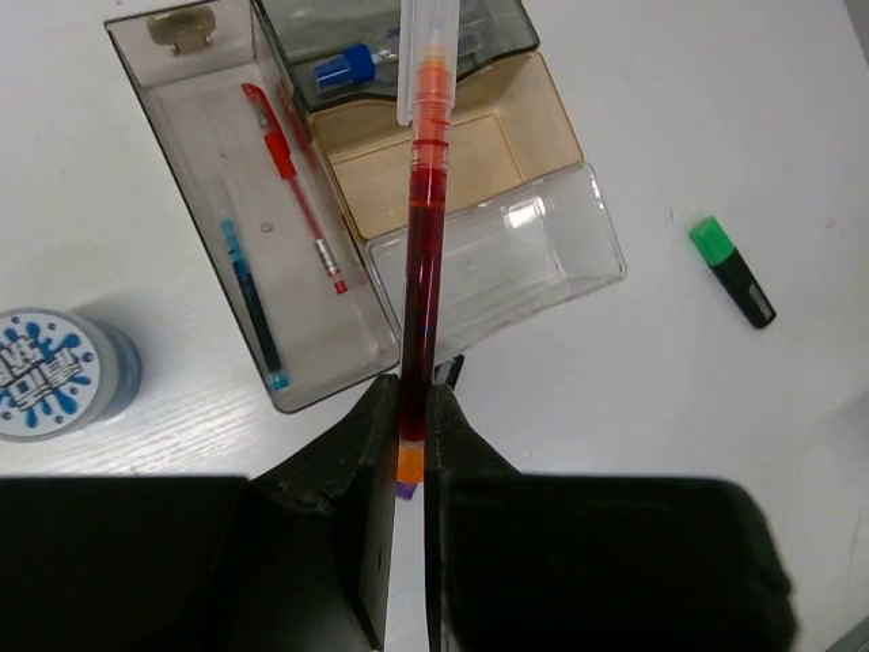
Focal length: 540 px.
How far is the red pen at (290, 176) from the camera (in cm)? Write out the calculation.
Real span ~ 15.0 cm
Opposite edges: (251, 85), (342, 293)
Span in the image = sqrt((342 - 251)**2 + (293 - 85)**2) = 227 px
Distance from the camera = focal length * real span / span in the image = 540 * 15.0 / 227 = 35.7 cm
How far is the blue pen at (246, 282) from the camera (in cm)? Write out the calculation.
Real span ~ 14.1 cm
Opposite edges: (214, 181), (281, 389)
Span in the image = sqrt((281 - 214)**2 + (389 - 181)**2) = 219 px
Distance from the camera = focal length * real span / span in the image = 540 * 14.1 / 219 = 34.8 cm
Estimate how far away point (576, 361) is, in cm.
40.8
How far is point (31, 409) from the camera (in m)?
0.249
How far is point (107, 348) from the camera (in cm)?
26.8
